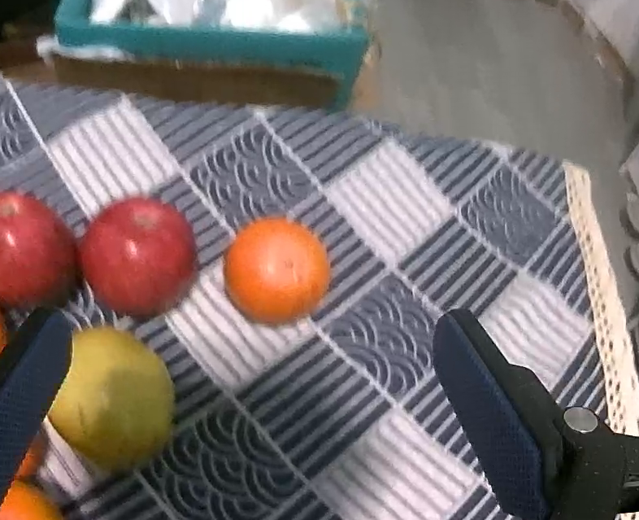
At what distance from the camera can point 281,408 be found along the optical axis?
0.290 metres

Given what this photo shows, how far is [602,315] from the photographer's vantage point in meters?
0.339

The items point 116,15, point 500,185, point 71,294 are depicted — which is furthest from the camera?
point 116,15

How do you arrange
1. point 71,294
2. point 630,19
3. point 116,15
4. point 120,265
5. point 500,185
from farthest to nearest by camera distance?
1. point 630,19
2. point 116,15
3. point 500,185
4. point 71,294
5. point 120,265

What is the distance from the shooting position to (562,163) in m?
0.405

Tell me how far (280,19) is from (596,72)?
1289 millimetres

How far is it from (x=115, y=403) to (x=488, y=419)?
178mm

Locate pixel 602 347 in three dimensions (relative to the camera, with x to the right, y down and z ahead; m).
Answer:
(0.209, 0.071, 0.327)

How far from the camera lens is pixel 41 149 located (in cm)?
32.2

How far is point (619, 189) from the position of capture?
1.068 m

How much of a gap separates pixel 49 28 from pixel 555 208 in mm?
833

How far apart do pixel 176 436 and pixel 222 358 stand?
0.056m

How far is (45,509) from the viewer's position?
188 millimetres

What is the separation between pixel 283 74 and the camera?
0.528m

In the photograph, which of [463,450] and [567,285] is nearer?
[463,450]

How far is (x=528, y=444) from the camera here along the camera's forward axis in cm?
7.7

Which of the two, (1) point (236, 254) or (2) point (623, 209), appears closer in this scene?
(1) point (236, 254)

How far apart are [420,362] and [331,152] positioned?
0.167 m

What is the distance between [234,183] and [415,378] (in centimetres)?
18.4

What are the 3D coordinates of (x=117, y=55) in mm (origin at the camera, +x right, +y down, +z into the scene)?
(-211, -212, 465)

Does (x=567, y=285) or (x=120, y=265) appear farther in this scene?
(x=567, y=285)

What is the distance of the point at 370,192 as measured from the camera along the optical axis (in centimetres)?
37.0

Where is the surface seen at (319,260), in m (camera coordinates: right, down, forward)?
(0.000, 0.000, 0.293)
